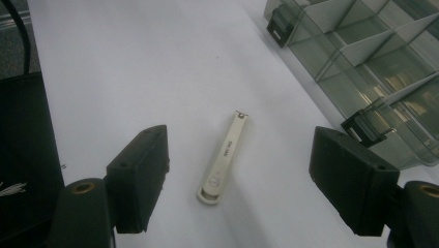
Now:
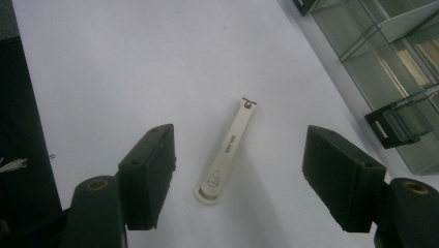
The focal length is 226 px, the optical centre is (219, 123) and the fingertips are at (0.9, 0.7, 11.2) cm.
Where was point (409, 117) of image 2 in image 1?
[375, 119]
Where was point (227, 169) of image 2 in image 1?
[226, 171]
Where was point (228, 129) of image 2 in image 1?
[225, 137]
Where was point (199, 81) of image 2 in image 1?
[197, 99]
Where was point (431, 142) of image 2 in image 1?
[394, 137]
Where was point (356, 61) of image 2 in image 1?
[329, 81]
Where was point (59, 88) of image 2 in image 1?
[73, 106]
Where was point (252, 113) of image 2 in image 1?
[245, 122]
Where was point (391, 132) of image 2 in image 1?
[364, 134]
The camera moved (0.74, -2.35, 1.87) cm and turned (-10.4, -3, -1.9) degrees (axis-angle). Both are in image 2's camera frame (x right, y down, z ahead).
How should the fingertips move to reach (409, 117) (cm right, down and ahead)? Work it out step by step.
Match in image 1: (375, 119)
Lens distortion: small
Corrected for the turn = (375, 119) rotated by (10.4, 3, 1.9) degrees = (397, 82)
Shift in y = 82 - 117 = -35 px
Pixels from centre = 82 - 123 = -41 px
Depth = (focal length × move down - pixels from centre × move ahead) / shift = (226 × (-2.35) - (-41) × 1.87) / (-35) = (-531.1 - (-76.67)) / (-35) = -454.43 / (-35) = 13.0 cm
Right of the camera ≈ 11.1 cm
Down from the camera ≈ -0.4 cm
Offset = (right, down, depth) - fingertips = (11.1, -0.4, 13.0) - (0.9, 0.7, 11.2) = (10.2, -1.1, 1.8) cm
Would the fingertips close on that exact spot? no
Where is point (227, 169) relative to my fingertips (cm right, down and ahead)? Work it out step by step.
Match in image 1: (226, 171)
Lens distortion: small
Corrected for the turn = (226, 171) rotated by (10.4, 3, 1.9) degrees = (237, 130)
Shift in y = 130 - 169 = -39 px
Pixels from centre = 130 - 123 = 7 px
Depth = (focal length × move down - pixels from centre × move ahead) / shift = (226 × (-2.35) - 7 × 1.87) / (-39) = (-531.1 - 13.09) / (-39) = -544.19 / (-39) = 14.0 cm
Right of the camera = (x - centre x) × depth / focal length = (227 - 219) × 14.0 / 226 = 0.5 cm
Down from the camera = (y - centre y) × depth / focal length = (169 - 123) × 14.0 / 226 = 2.8 cm
Offset = (right, down, depth) - fingertips = (0.5, 2.8, 14.0) - (0.9, 0.7, 11.2) = (-0.4, 2.1, 2.8) cm
Would the fingertips close on that exact spot? no
